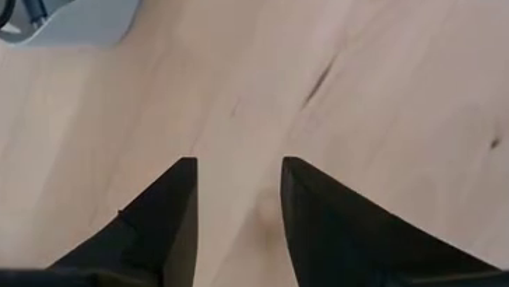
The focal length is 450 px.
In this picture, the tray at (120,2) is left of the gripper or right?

Confirmed: left.

